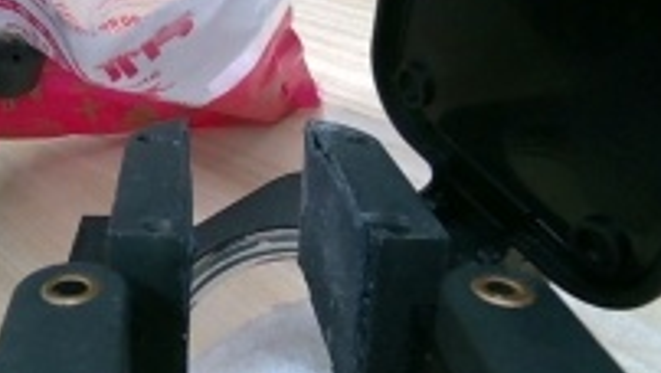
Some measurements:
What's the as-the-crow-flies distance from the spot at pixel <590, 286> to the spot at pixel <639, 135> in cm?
3.1 cm
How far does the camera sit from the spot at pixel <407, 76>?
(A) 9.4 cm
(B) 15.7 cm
(B)
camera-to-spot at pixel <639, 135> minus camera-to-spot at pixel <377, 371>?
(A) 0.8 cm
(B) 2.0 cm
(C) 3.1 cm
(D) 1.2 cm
(C)
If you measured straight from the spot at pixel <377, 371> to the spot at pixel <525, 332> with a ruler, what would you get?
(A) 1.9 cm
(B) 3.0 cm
(A)
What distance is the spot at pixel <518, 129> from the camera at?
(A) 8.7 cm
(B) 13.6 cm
(B)
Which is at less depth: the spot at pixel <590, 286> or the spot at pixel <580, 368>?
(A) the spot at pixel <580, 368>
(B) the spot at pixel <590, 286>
(A)
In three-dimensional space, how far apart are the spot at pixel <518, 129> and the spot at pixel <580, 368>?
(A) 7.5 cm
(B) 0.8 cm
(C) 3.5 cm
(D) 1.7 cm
(A)
